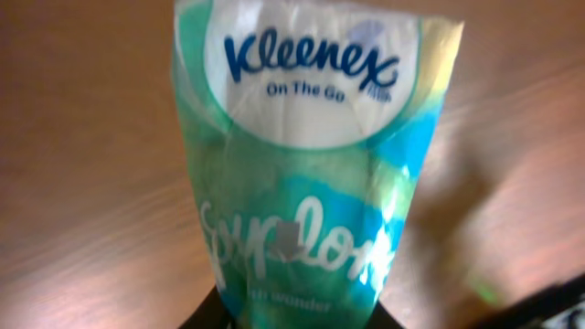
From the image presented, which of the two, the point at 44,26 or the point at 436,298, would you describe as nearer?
the point at 44,26

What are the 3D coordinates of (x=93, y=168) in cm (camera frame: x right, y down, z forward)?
(-13.8, 0.2, 20.3)

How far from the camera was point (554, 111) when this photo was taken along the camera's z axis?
0.995ft

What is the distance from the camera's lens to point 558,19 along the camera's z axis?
0.868ft

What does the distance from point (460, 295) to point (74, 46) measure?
45.9cm

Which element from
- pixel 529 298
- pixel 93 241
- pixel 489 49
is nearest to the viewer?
pixel 93 241

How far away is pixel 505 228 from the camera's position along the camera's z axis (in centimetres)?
34.8

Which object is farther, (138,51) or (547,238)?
(547,238)

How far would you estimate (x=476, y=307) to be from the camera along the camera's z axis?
39.2cm

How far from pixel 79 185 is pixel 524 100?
15.40 inches

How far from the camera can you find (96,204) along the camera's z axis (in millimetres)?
212

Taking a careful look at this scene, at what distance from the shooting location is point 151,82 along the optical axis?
195mm

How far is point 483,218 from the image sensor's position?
33.2 centimetres

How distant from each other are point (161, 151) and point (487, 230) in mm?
355

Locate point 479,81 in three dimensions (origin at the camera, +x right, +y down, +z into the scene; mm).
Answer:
(168, -75, 265)

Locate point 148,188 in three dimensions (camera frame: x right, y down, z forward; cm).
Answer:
(-10.7, 1.7, 21.8)

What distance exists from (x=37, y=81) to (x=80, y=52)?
0.104 feet

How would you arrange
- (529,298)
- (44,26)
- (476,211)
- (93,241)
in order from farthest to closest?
(529,298), (476,211), (93,241), (44,26)

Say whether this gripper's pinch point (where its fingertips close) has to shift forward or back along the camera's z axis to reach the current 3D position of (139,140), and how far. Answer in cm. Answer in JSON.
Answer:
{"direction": "forward", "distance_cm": 11.0}

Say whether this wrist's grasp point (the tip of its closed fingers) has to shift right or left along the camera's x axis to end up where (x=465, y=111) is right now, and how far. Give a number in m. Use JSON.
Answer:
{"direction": "right", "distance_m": 0.160}

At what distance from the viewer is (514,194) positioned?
1.086ft

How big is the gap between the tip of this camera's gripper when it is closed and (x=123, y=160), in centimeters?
16.6

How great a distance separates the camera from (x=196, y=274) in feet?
0.834

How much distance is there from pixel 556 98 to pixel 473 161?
0.107 meters

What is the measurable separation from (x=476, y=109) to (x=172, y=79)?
263 mm

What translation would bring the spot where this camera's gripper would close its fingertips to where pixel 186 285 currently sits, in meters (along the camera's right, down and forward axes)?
(-0.091, 0.071, 0.161)

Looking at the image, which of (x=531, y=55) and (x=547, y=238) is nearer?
(x=531, y=55)
